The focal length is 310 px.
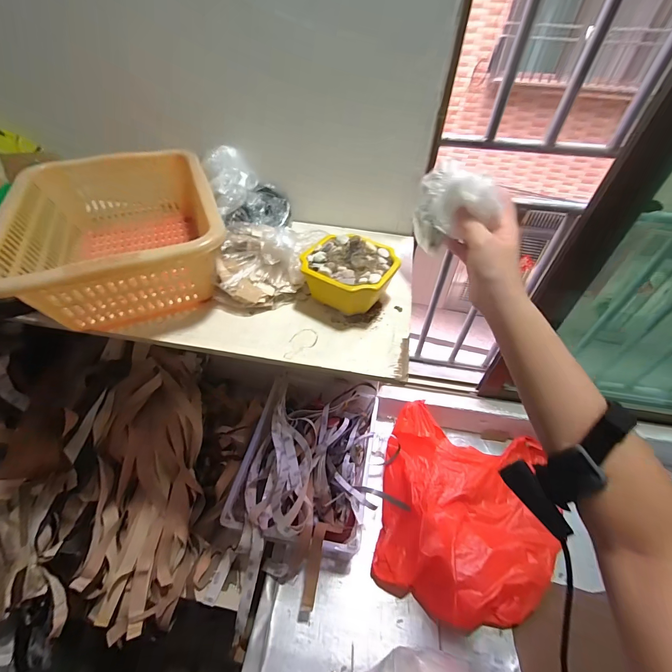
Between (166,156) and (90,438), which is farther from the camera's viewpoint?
(90,438)

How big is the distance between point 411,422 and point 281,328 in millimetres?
579

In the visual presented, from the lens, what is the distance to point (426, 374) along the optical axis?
1.002m

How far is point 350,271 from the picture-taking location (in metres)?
0.363

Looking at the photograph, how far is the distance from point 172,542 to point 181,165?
72.1cm

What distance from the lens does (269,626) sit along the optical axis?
2.109 ft

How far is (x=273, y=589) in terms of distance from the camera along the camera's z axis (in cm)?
68.2

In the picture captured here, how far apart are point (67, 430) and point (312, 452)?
1.565 feet

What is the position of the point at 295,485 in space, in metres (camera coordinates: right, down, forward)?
(-0.088, 0.329, 0.692)

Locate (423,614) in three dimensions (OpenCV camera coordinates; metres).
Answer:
(0.182, 0.582, 0.655)

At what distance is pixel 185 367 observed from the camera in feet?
2.659

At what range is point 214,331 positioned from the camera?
0.379 metres

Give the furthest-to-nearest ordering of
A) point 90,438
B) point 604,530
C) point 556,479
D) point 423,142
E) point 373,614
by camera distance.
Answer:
point 373,614, point 90,438, point 423,142, point 556,479, point 604,530

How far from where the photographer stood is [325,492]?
2.399ft

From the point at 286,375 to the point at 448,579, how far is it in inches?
22.14

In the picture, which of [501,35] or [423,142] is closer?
[423,142]

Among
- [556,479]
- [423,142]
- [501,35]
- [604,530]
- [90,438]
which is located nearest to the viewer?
[604,530]

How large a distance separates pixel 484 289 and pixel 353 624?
0.727 meters

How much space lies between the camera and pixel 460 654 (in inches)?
24.52

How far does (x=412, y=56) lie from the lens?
16.18 inches

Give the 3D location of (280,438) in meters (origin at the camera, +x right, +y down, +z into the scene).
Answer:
(-0.135, 0.249, 0.763)

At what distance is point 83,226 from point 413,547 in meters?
0.853

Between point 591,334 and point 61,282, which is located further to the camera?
point 591,334
